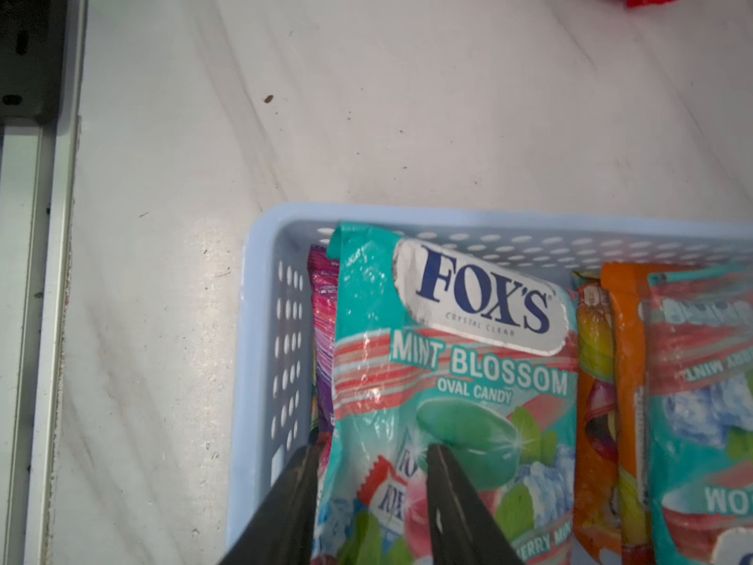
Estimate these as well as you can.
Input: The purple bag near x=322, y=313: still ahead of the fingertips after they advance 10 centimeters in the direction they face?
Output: No.
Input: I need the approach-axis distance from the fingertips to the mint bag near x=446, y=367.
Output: 3.8 centimeters.
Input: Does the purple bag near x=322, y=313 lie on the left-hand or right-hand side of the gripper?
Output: Left.
